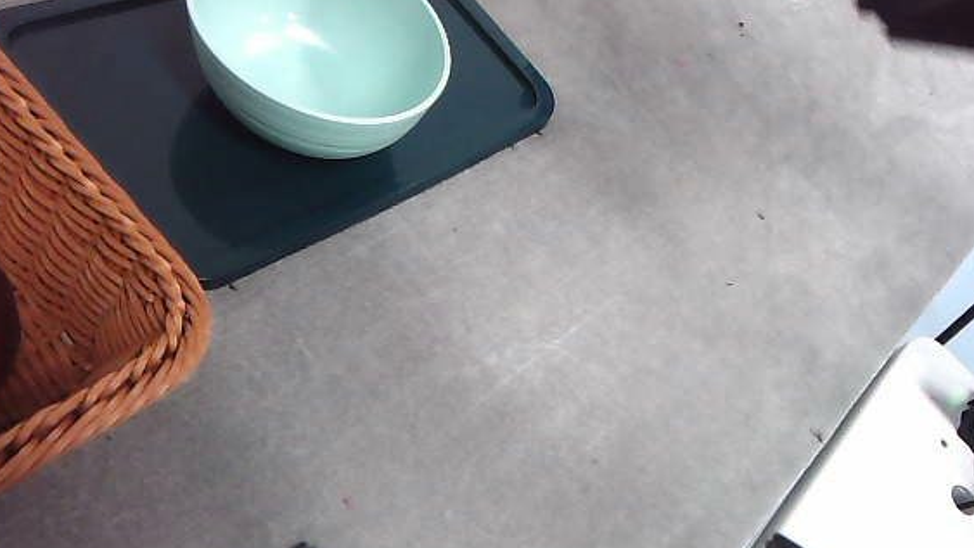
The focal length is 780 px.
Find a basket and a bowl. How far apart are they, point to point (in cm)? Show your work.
Basket: pixel (113, 310), depth ≈ 29.0 cm
Bowl: pixel (320, 50), depth ≈ 43.1 cm
Difference across the image ≈ 15.7 cm
Depth difference = 43.1 - 29.0 = 14.1 cm
Total distance = √(difference across the image² + depth difference²) = √(15.7² + 14.1²) = 21.1 cm
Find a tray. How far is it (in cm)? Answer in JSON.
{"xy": [237, 203], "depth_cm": 37.2}
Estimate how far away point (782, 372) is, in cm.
47.9
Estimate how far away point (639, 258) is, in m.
0.470
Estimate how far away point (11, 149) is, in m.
0.289
